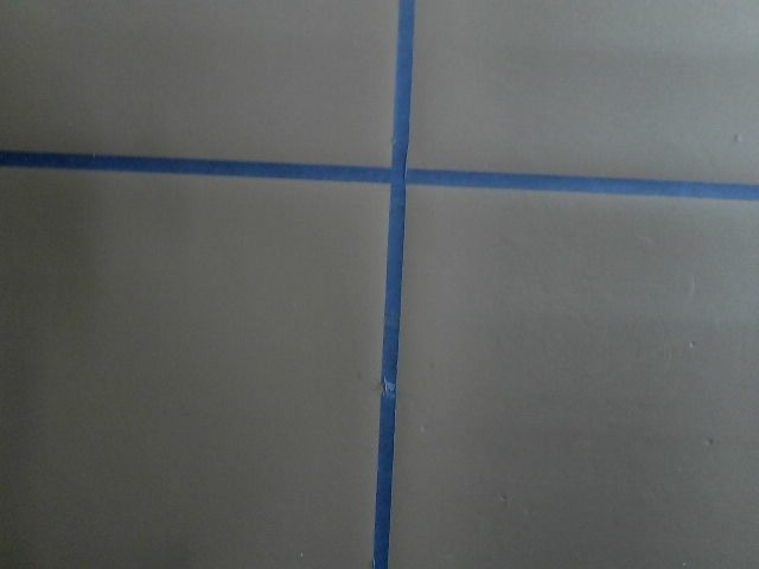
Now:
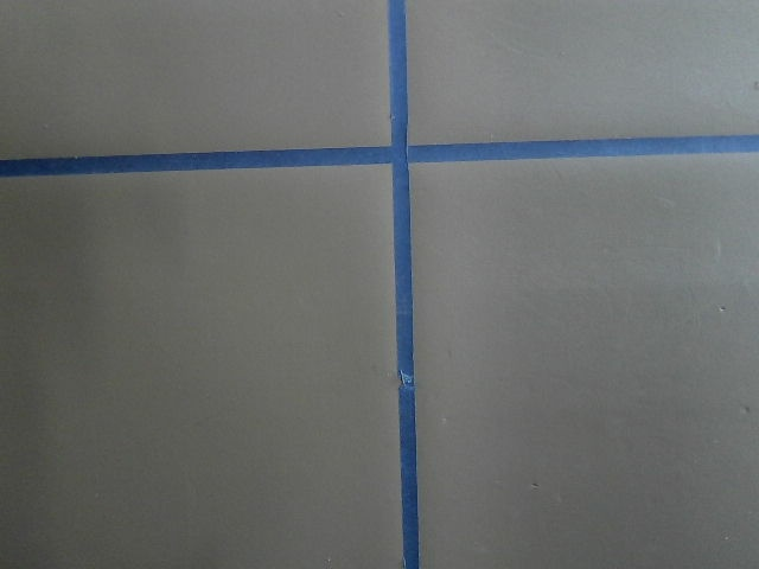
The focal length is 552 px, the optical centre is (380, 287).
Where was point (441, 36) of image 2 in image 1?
[446, 69]
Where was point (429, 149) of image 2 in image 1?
[427, 173]
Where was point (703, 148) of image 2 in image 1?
[683, 192]
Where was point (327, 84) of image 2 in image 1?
[336, 105]
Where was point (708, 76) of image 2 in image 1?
[692, 125]
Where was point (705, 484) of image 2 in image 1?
[665, 510]
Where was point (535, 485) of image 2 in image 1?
[504, 499]
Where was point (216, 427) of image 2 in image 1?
[204, 420]
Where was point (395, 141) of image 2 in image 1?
[395, 163]
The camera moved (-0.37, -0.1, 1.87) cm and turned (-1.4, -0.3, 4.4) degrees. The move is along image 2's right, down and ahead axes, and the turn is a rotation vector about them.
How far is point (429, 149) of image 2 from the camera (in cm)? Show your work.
In image 1: (427, 173)
Lens distortion: small
With the camera's turn undone = (427, 173) rotated by (1.4, 0.3, -4.4) degrees = (421, 155)
Disparity in x = 421 - 429 = -8 px, too small to triangulate
Estimated depth ≈ 31.9 cm
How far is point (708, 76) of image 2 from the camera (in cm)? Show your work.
In image 1: (692, 125)
Lens distortion: small
With the camera's turn undone = (692, 125) rotated by (1.4, 0.3, -4.4) degrees = (684, 86)
Disparity in x = 684 - 708 = -24 px
Pixels from centre = 684 - 380 = 304 px
Depth = (focal length * move right - pixels from centre * move ahead) / disparity = (552 * (-0.37) - 304 * 1.87) / (-24) = (-204.24 - 568.48) / (-24) = -772.72 / (-24) = 32.2 cm
